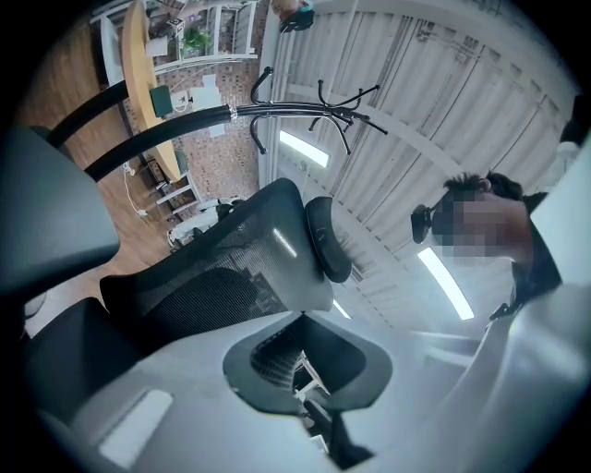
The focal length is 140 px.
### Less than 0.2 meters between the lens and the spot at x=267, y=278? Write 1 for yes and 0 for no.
0

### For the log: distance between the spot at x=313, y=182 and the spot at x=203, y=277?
Around 2.92 meters

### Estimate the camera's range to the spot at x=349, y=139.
Around 1.77 meters

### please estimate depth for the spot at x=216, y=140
Around 2.09 meters

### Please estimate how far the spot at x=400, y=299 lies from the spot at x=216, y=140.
Around 4.78 meters

